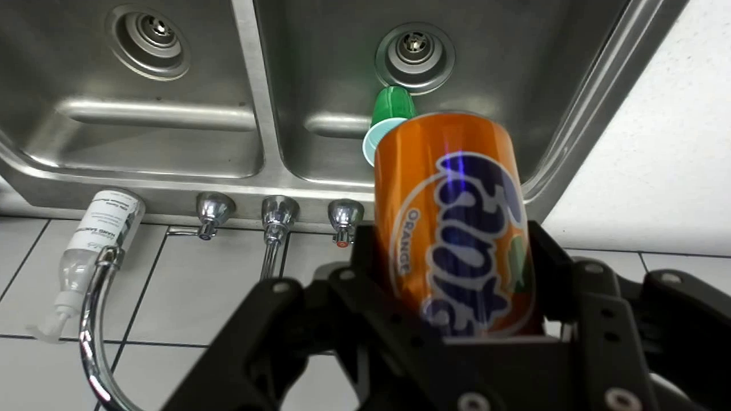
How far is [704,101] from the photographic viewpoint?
18.70 inches

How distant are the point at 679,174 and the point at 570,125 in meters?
0.200

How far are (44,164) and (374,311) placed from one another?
0.711m

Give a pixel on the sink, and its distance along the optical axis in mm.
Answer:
(254, 75), 472 mm

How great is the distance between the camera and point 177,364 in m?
0.577

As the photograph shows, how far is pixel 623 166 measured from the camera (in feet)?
1.856

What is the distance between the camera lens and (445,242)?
0.129 meters

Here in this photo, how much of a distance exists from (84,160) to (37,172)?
0.209ft

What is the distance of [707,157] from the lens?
54.5 centimetres

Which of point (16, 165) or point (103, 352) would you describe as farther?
point (16, 165)

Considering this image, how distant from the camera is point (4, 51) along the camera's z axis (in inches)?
22.06

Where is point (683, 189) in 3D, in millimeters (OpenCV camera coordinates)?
(450, -16, 597)

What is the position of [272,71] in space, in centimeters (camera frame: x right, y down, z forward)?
(-11.2, -14.9, 48.1)

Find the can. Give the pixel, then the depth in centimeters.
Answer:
(451, 188), 13.5 centimeters

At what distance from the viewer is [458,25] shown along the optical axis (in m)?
0.550

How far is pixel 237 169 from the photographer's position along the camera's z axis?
0.627 meters

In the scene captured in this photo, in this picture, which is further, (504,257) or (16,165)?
(16,165)

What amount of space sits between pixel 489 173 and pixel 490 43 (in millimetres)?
488

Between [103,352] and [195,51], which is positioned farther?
[195,51]
